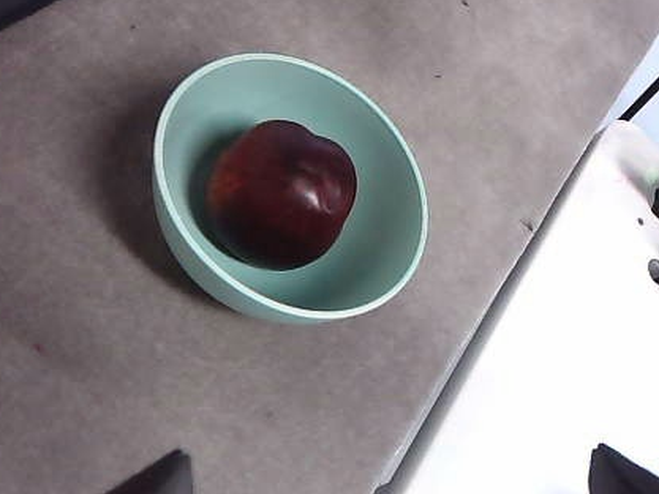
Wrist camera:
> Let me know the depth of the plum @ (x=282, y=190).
Close to 29.3 centimetres.
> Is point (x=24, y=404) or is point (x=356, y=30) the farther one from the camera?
Point (x=356, y=30) is deeper.
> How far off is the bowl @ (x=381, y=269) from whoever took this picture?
The camera is 32.0 centimetres from the bowl @ (x=381, y=269).
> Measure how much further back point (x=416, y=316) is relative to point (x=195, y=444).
7.4 centimetres more distance.
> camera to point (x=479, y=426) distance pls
Roughly 35.8 centimetres.
